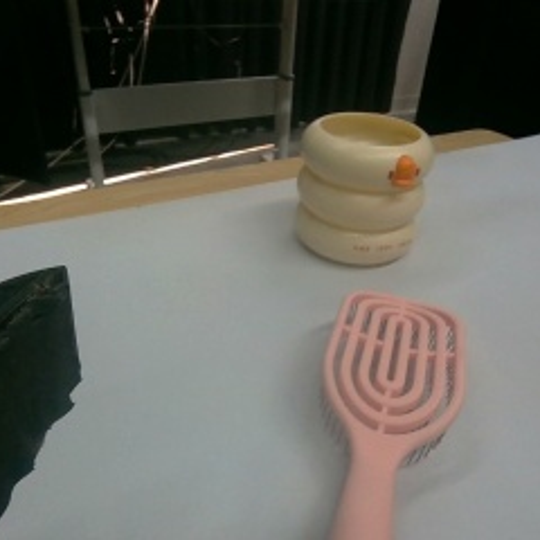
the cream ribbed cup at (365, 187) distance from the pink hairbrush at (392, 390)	0.16 metres
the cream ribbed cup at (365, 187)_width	0.10 metres
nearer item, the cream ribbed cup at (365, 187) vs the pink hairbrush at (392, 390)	the pink hairbrush
